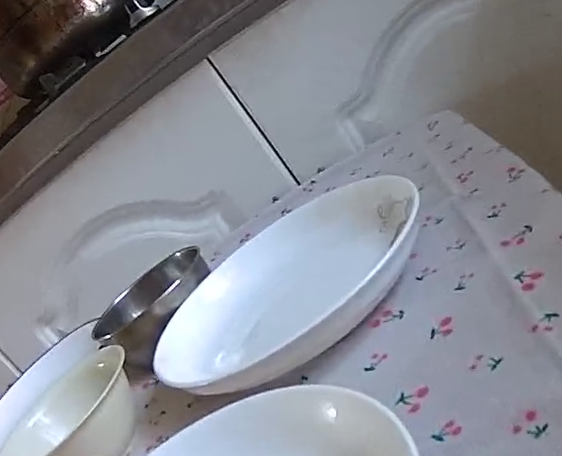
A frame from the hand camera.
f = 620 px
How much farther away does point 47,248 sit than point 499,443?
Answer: It's 43.0 centimetres deeper.
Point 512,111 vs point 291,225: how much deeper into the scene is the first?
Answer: 12.1 centimetres behind.
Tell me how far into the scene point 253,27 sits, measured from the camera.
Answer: Approximately 51.8 centimetres.
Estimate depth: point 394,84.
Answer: It's 53.1 centimetres away.
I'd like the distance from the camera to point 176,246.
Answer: Maybe 59.5 centimetres.
